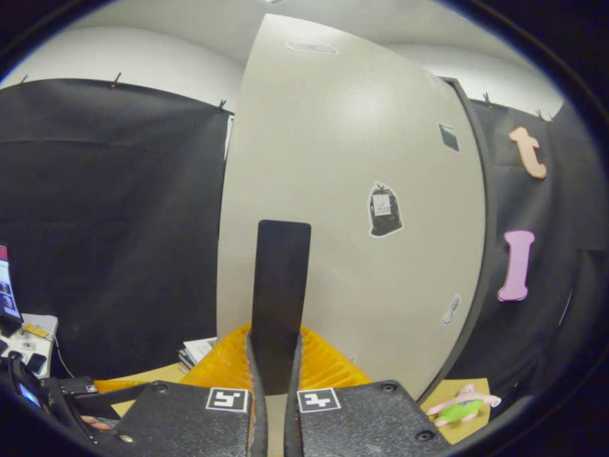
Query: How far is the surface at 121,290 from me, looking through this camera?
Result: About 0.570 m.
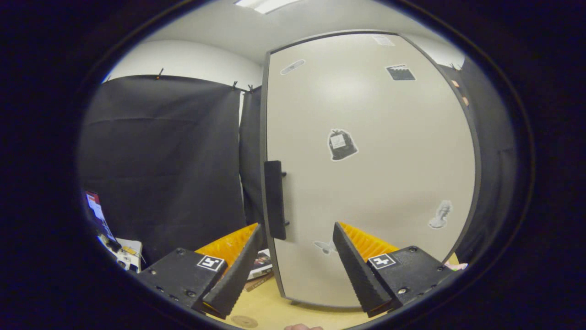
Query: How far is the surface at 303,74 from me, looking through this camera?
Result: About 0.238 m.
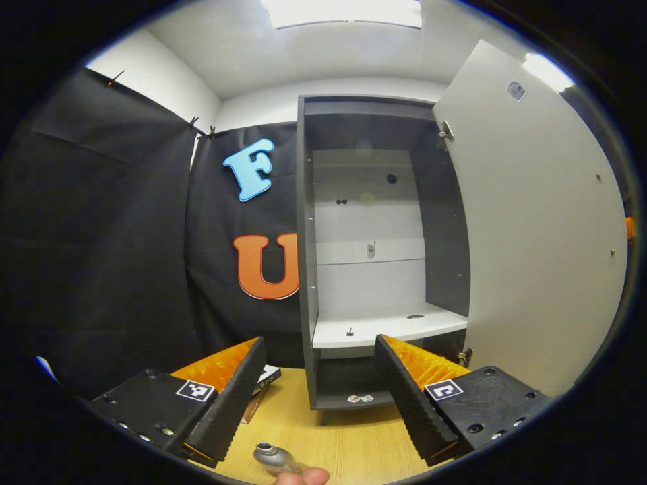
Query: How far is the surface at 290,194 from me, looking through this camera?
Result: About 0.912 m.
